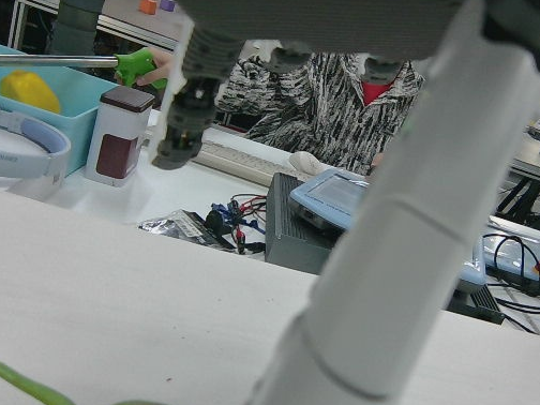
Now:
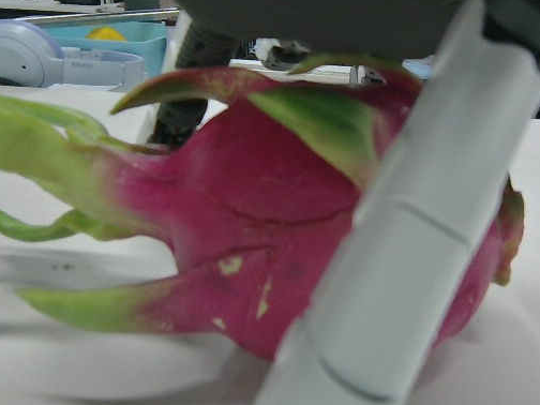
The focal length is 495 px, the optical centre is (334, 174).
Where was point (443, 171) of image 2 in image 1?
moved
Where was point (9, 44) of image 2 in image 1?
out of view
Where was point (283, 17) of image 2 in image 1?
on the gripper
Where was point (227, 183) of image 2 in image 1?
out of view
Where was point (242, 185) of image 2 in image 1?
out of view
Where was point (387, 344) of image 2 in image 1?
out of view
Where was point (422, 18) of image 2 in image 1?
on the gripper
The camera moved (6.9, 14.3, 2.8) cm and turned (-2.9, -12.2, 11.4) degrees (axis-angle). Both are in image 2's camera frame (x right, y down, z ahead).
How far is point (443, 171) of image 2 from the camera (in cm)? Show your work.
In image 1: it moved, so can't triangulate
Depth: about 6.7 cm
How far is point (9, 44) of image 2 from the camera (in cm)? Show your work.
In image 1: out of view, so can't triangulate
Depth: about 53.6 cm
